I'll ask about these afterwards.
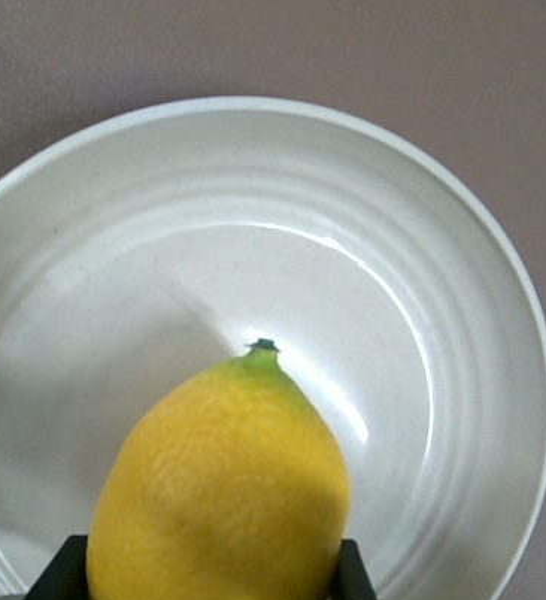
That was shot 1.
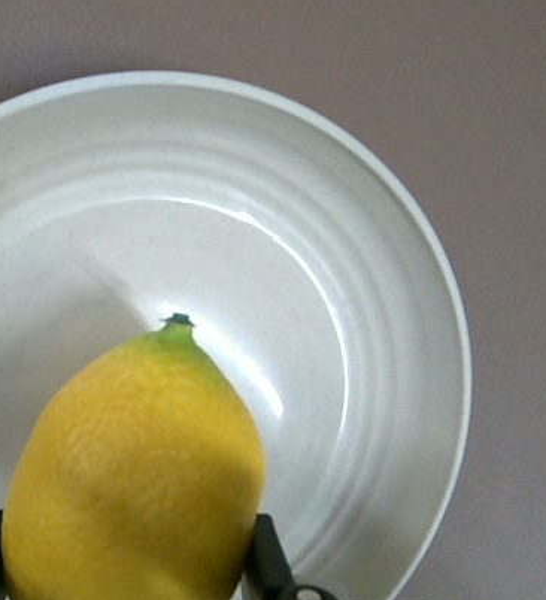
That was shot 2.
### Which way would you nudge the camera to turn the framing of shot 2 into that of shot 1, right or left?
Left

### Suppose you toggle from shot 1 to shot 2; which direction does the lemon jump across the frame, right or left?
Left

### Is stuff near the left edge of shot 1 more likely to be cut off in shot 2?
Yes

